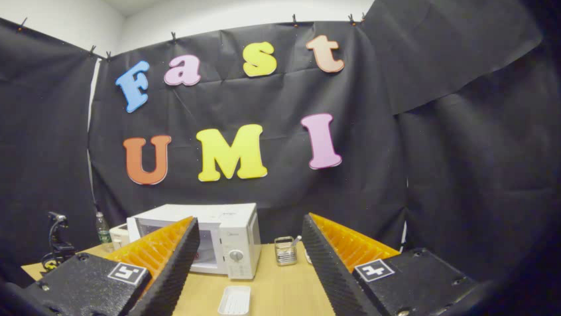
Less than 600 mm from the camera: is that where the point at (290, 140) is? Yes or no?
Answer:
no
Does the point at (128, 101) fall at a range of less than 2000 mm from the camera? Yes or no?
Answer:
yes
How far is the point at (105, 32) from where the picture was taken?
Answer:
1247 mm
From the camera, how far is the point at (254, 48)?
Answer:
1072 mm
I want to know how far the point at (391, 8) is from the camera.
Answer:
725 mm
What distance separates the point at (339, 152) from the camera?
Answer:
1043 mm
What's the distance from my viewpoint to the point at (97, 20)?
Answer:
1082 mm
